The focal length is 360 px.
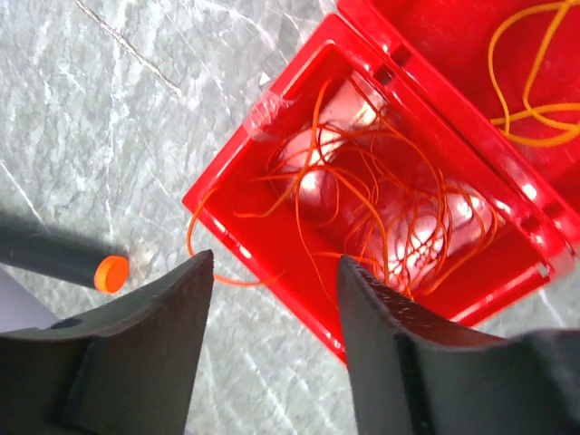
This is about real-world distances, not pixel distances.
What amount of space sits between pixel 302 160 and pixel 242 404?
0.241m

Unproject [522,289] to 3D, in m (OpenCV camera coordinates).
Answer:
(0.127, 0.038, 0.191)

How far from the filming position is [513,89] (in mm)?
199

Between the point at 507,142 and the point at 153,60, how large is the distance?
23.6 cm

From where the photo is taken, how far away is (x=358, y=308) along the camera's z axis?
4.05 inches

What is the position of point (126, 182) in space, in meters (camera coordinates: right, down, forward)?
(-0.136, -0.031, 0.296)

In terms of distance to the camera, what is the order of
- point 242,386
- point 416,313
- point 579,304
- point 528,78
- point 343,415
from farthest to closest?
point 242,386 > point 343,415 > point 579,304 > point 528,78 > point 416,313

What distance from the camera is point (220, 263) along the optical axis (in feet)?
0.964

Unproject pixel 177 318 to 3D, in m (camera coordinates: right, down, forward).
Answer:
(-0.032, 0.028, 0.101)

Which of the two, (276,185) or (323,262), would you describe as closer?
(323,262)

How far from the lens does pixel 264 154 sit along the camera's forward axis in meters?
0.195

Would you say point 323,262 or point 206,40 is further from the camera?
point 206,40

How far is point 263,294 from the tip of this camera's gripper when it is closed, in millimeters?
150

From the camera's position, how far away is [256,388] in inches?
12.77

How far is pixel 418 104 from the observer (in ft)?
0.486

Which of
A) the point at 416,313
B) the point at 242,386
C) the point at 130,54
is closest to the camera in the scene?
the point at 416,313

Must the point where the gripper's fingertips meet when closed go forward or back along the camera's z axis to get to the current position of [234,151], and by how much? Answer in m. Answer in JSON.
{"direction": "forward", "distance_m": 0.027}

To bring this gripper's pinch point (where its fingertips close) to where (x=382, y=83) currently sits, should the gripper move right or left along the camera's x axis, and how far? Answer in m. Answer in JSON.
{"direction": "right", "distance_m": 0.046}

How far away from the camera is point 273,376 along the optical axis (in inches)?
12.38

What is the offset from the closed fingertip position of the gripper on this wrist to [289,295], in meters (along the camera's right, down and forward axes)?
(0.006, 0.023, 0.043)

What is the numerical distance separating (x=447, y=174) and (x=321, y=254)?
9.3cm

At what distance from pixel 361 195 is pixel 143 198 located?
18.0cm

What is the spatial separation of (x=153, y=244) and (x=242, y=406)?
0.176 metres

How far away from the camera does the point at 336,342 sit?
0.193m

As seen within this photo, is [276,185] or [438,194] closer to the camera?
[438,194]

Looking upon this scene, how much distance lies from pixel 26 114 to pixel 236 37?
206 mm

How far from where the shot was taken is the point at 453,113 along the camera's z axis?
0.145 meters
